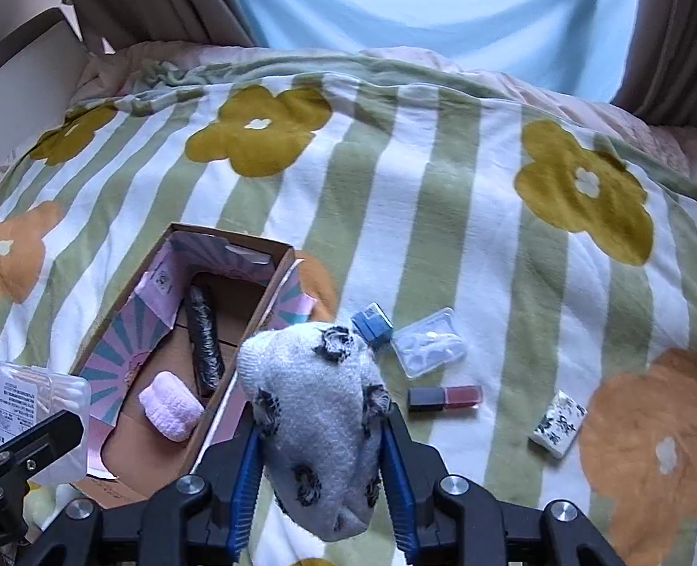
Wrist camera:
* **blue block (x, y):** (371, 323)
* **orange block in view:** No.
* **nearest to cam (the spot at (94, 195)|the spot at (214, 332)):** The spot at (214, 332).
* **grey patterned sock visible:** Yes.
